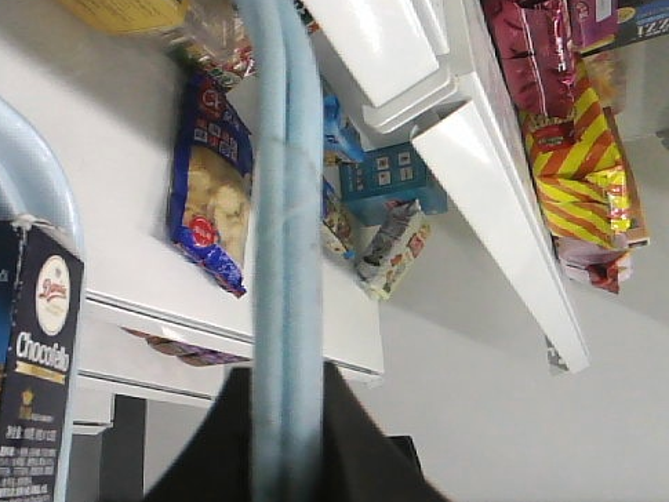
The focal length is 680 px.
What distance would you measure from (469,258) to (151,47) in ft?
2.676

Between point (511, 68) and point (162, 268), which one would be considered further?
point (162, 268)

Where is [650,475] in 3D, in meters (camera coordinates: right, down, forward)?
(0.478, 0.341, 1.094)

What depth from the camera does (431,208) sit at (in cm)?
113.3

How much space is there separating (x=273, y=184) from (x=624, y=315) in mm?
1198

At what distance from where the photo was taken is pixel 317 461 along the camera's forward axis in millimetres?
86

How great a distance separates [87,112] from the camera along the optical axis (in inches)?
20.60

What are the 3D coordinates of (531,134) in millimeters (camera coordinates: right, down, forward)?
(146, -87, 521)

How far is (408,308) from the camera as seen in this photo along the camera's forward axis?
4.223 feet

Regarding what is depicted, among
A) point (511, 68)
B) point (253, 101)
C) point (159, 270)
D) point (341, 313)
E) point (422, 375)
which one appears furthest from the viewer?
point (422, 375)

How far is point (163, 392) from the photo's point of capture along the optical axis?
1035 mm

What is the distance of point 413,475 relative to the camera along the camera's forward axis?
0.271 feet

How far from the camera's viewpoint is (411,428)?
1.221 m

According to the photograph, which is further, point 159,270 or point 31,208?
point 159,270

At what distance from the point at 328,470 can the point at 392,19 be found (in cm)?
13.8

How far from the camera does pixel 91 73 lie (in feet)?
1.748

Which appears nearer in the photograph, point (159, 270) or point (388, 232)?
point (159, 270)

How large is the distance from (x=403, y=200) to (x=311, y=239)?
1.005 m

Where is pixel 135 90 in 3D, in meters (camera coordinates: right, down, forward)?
(-0.174, -0.142, 0.585)

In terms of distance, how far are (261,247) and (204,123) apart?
585 millimetres

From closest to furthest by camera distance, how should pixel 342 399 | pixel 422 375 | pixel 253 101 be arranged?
pixel 342 399, pixel 253 101, pixel 422 375

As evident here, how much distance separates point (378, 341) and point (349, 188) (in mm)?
261

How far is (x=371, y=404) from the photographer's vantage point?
4.138 ft
